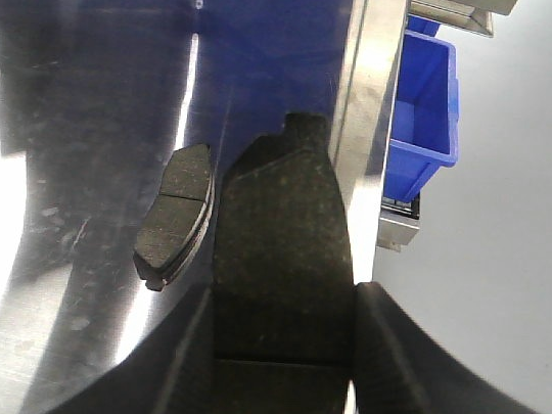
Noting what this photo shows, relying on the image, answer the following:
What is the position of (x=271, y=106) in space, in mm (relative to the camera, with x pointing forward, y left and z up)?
(408, 4, 81)

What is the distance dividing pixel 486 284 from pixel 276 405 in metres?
1.206

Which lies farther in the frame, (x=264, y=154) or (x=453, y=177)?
(x=453, y=177)

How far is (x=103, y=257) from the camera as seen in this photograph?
0.316 metres

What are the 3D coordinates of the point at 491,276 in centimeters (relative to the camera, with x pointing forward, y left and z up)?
(121.8, -51.2, -16.5)

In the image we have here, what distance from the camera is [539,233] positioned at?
1.316 metres

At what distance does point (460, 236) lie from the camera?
1.283 metres

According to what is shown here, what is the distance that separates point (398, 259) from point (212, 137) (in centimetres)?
93.4

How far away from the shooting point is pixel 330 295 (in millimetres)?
115

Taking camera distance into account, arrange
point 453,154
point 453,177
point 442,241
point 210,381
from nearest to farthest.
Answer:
point 210,381
point 453,154
point 442,241
point 453,177

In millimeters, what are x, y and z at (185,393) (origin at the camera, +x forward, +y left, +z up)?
(85, 15, -31)

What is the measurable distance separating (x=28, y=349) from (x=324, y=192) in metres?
0.227

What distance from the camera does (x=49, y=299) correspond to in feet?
0.977

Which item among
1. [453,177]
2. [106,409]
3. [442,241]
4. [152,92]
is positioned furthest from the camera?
[453,177]

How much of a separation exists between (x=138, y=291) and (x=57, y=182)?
0.104m

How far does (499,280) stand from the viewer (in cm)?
121.5

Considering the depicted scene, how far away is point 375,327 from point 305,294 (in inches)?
0.86

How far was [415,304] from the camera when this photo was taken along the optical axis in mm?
1184

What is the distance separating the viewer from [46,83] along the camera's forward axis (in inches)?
16.04

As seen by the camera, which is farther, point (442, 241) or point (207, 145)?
point (442, 241)

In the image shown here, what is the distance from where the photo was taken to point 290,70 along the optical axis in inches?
17.24

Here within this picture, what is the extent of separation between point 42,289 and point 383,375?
0.262 metres

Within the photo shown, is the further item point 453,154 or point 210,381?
point 453,154
